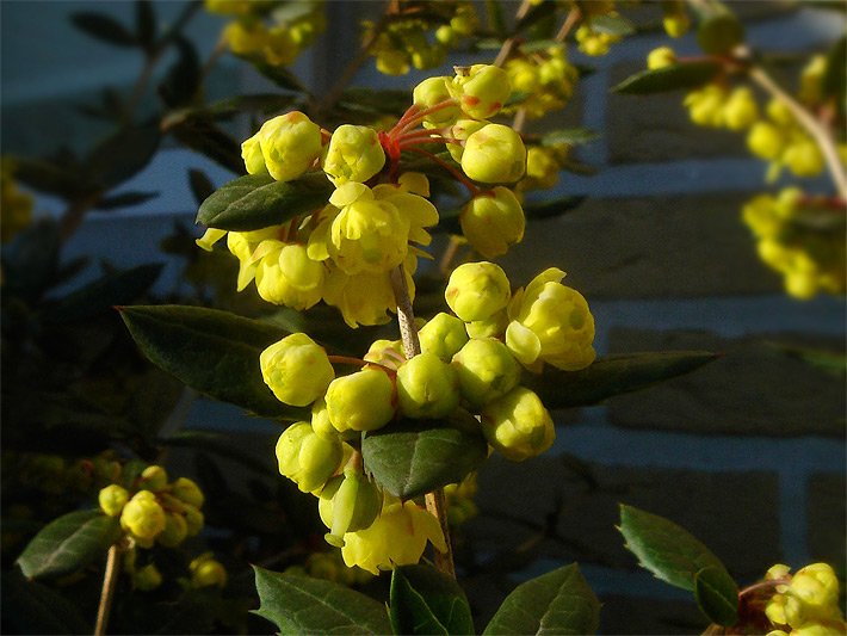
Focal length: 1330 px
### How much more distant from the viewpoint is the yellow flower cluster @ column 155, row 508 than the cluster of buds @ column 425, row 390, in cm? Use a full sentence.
Seen from the camera, the yellow flower cluster @ column 155, row 508 lies further off than the cluster of buds @ column 425, row 390 by about 6.0 cm.

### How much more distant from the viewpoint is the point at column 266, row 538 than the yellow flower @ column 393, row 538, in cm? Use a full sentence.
Seen from the camera, the point at column 266, row 538 lies further off than the yellow flower @ column 393, row 538 by about 13.4 cm.

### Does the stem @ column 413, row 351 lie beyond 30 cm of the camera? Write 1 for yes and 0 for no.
0

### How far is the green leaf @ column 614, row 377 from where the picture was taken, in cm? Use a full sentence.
The green leaf @ column 614, row 377 is at a depth of 16.4 cm.

